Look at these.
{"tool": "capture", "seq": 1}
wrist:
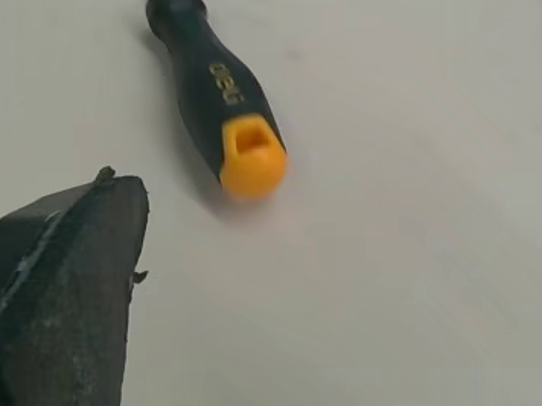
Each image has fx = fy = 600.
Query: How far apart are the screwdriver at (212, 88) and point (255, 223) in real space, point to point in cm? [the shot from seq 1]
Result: 4.0 cm
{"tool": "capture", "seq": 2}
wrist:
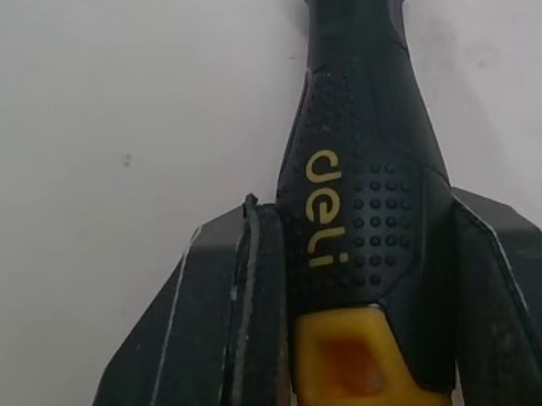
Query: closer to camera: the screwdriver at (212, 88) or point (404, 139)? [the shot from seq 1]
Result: the screwdriver at (212, 88)
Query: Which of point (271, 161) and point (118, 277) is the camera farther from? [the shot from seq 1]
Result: point (271, 161)
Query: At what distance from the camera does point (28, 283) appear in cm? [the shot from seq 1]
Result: 6.4 cm
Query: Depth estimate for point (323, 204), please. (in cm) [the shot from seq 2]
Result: 8.2 cm
